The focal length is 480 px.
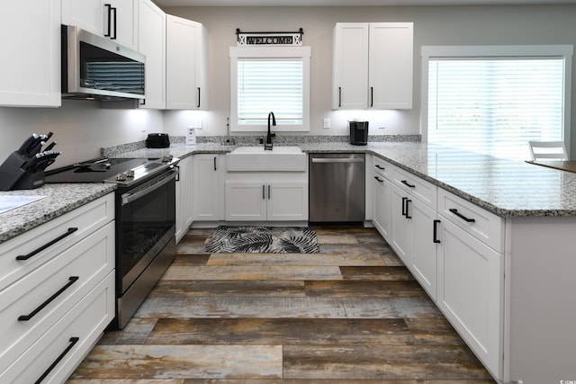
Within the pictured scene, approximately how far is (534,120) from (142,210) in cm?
469

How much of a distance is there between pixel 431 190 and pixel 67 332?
1.93 metres

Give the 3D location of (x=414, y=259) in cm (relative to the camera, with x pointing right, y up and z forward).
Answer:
(82, -44, 311)

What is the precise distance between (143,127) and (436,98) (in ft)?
10.7

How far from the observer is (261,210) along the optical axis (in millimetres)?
4891

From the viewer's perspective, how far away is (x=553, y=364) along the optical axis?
179 centimetres

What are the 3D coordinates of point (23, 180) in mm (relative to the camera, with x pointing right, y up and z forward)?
(-1177, 52, 2127)

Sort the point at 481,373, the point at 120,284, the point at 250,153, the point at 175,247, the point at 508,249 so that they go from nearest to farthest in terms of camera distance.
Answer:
the point at 508,249 → the point at 481,373 → the point at 120,284 → the point at 175,247 → the point at 250,153

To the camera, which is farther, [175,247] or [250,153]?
[250,153]

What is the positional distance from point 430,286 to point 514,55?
12.5 ft

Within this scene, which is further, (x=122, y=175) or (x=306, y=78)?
(x=306, y=78)

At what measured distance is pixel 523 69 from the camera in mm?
5477

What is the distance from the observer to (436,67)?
544 cm

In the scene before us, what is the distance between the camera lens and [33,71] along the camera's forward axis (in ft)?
7.09

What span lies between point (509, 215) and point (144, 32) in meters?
3.31

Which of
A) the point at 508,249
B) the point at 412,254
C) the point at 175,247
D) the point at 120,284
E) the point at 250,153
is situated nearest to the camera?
the point at 508,249

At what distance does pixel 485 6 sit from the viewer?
17.5 feet

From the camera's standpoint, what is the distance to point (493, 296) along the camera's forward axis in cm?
184

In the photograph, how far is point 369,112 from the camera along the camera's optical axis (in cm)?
544

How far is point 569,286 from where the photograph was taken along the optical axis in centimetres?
176

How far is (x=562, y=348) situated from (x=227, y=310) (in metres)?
1.72

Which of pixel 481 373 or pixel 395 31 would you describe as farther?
pixel 395 31

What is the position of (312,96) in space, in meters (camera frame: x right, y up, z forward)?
(0.28, 1.09, 5.43)
